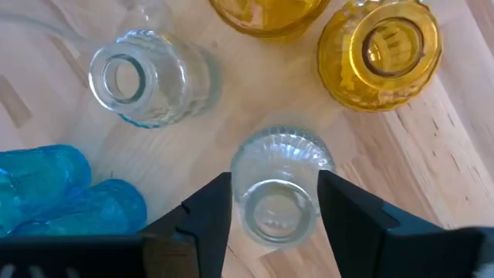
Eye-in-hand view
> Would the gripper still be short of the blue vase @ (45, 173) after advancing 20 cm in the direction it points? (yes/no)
no
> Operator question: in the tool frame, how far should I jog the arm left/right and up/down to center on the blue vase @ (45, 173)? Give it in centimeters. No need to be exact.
left: 19, down: 5
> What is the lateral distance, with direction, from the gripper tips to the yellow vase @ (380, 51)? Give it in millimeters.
right: 45
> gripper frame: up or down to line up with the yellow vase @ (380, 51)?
up
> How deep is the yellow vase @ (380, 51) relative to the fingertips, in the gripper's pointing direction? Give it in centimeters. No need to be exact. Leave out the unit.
2
